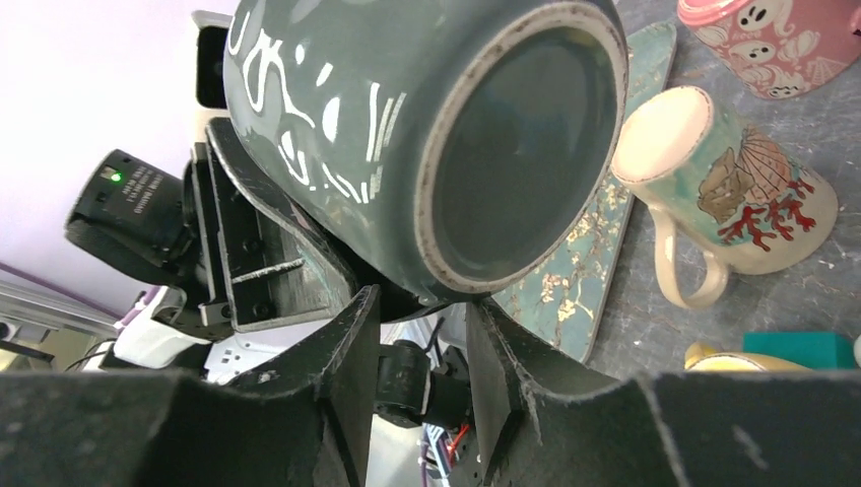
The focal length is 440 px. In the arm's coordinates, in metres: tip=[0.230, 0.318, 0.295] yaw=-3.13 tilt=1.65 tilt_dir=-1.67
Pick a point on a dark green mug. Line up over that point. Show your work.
Dark green mug: at (425, 111)
Where the gripper would land: (816, 473)
Gap right in the image: about 0.061 m (measured parallel to the ground, though from here the point appears left of the landing spot)
Gap up in the image: about -0.013 m (measured parallel to the ground, though from here the point appears above the landing spot)
Image right, in the arm's axes = (cos(yaw), sin(yaw)) = (cos(-3.13), sin(-3.13)) = (-1.000, -0.012)
Image up, in the arm's axes = (-sin(yaw), cos(yaw)) = (0.012, -1.000)
Move = gap right * image right + gap up * image up = 0.061 * (-1.000, -0.012) + (-0.013) * (0.012, -1.000) = (-0.061, 0.012) m
New position = tip + move = (0.230, 0.318) + (-0.061, 0.012) = (0.169, 0.330) m
Distance to move = sqrt((-0.061)^2 + 0.012^2) = 0.062 m
Lined up to begin with (within 0.02 m)? 0.062 >= 0.02, so no
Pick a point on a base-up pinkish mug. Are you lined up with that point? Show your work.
Base-up pinkish mug: at (784, 43)
Where the gripper would land: (816, 473)
Gap right in the image: about 0.156 m (measured parallel to the ground, though from here the point appears left of the landing spot)
Gap up in the image: about 0.243 m
Image right, in the arm's axes = (cos(yaw), sin(yaw)) = (cos(-3.13), sin(-3.13)) = (-1.000, -0.012)
Image up, in the arm's axes = (-sin(yaw), cos(yaw)) = (0.012, -1.000)
Move = gap right * image right + gap up * image up = 0.156 * (-1.000, -0.012) + 0.243 * (0.012, -1.000) = (-0.153, -0.245) m
New position = tip + move = (0.230, 0.318) + (-0.153, -0.245) = (0.077, 0.073) m
Distance to move = sqrt((-0.153)^2 + (-0.245)^2) = 0.289 m
Lined up (within 0.02 m)? 0.289 >= 0.02, so no
